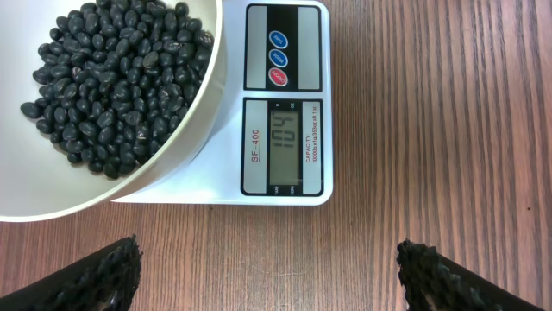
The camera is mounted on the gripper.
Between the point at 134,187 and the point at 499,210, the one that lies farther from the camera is the point at 499,210.
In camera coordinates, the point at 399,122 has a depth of 8.2 in.
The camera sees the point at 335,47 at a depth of 8.7 in.
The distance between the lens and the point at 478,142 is 7.9 in.
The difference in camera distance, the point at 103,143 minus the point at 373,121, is -1.5 in.
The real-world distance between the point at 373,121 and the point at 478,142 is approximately 3.0 in.
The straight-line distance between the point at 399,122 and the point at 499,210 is 3.6 in.
